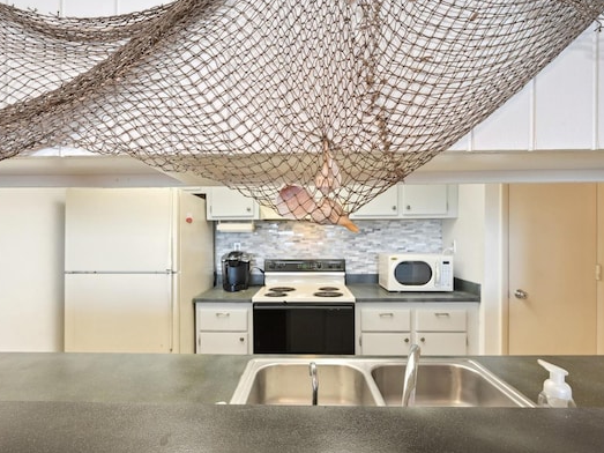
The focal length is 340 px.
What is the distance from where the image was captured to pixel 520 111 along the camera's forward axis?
658 mm

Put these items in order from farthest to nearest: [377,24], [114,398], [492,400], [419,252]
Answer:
[419,252]
[492,400]
[114,398]
[377,24]

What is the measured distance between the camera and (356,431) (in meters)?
0.42

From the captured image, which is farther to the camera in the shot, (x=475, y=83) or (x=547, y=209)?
(x=547, y=209)

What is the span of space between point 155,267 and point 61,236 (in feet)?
2.85

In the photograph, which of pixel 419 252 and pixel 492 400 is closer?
pixel 492 400

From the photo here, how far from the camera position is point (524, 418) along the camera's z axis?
17.7 inches

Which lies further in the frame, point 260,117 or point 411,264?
point 411,264

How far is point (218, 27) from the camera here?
0.63m

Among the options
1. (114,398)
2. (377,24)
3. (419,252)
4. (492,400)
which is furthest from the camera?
(419,252)

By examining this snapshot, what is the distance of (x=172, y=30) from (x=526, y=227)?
2.65 metres

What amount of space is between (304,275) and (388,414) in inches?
110

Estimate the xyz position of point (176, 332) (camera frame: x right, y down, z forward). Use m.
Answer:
(-0.87, 0.73, 2.32)

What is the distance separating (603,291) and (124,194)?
3.49 meters

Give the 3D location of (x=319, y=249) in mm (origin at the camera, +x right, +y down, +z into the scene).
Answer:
(168, 221, 3313)

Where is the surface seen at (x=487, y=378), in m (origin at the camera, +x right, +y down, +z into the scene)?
(0.68, 0.55, 1.24)

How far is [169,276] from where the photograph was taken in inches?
90.7

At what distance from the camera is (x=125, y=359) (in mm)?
1309

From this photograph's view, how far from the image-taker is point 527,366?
1306 mm

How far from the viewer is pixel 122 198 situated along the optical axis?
230 centimetres

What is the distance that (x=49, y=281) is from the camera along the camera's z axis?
2438 millimetres

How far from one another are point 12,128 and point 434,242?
3244 millimetres

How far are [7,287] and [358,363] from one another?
96.4 inches
